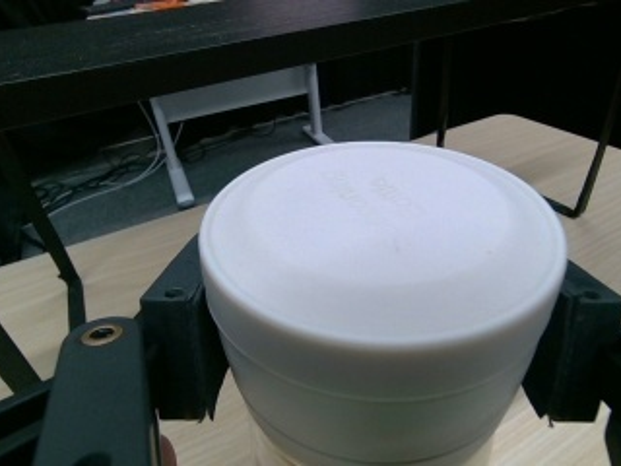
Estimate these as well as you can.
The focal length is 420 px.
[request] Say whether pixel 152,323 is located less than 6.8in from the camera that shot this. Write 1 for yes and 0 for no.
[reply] 1
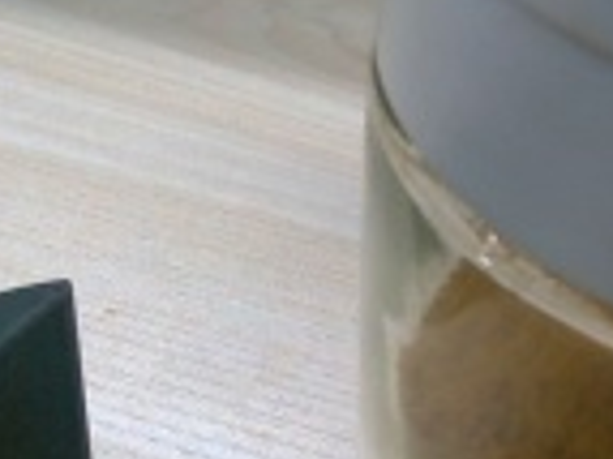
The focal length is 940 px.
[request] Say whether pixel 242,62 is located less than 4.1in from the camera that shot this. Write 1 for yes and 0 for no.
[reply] 0
